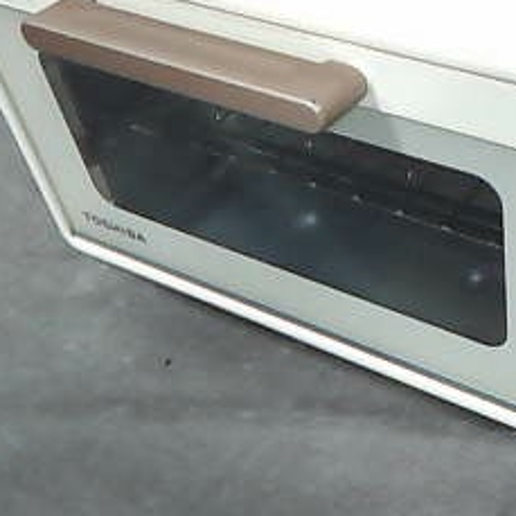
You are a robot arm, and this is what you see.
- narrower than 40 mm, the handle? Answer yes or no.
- yes
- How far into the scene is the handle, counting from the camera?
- about 336 mm
